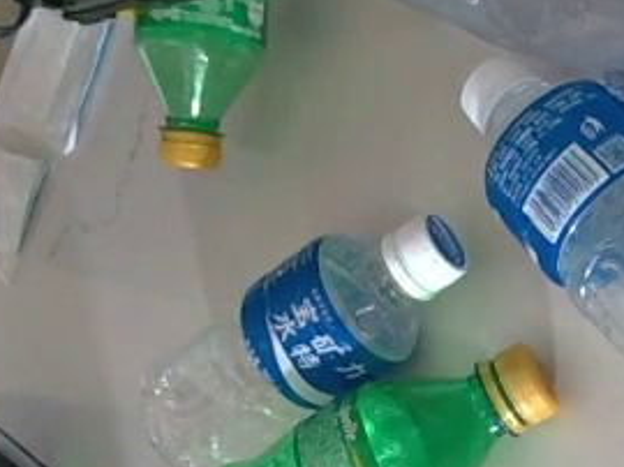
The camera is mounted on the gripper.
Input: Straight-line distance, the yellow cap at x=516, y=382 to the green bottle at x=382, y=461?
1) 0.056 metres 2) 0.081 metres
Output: 1)
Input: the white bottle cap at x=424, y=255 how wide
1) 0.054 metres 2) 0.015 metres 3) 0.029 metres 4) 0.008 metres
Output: 3)
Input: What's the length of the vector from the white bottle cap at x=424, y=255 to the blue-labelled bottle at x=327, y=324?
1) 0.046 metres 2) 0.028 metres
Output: 1)
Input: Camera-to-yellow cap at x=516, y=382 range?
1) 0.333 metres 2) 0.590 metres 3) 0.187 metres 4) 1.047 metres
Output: 1)
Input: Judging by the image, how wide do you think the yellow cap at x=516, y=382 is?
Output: 0.021 metres
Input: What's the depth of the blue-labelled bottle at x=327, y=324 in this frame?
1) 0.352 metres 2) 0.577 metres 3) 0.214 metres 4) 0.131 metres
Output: 1)
